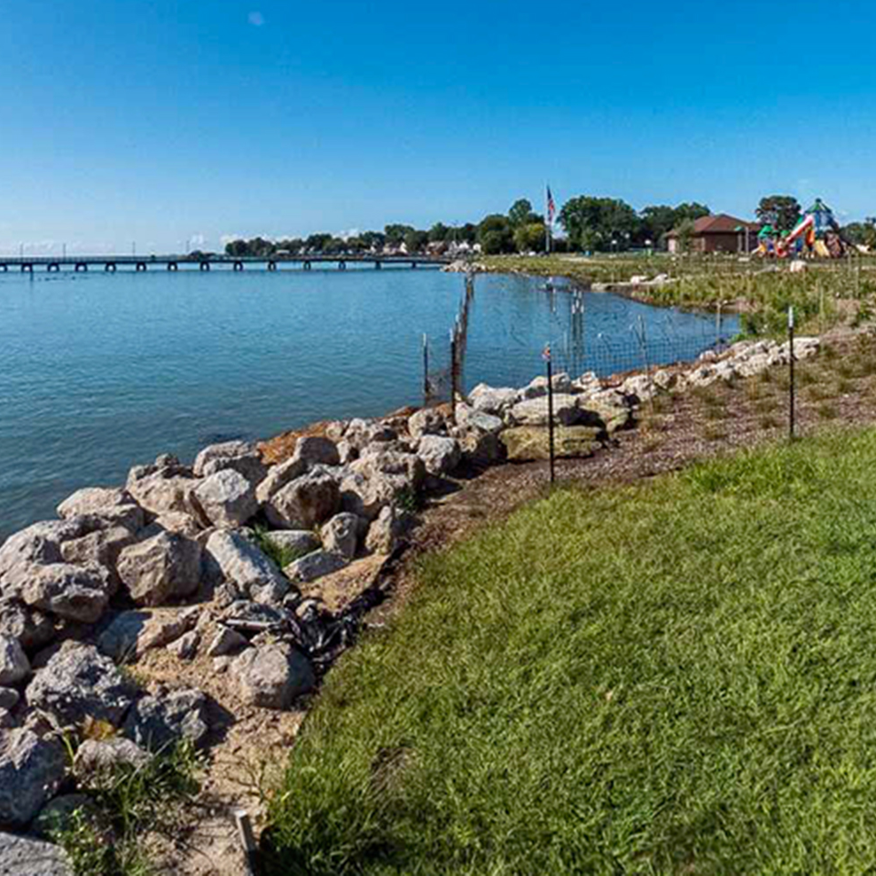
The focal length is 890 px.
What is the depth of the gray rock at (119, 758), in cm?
404.7
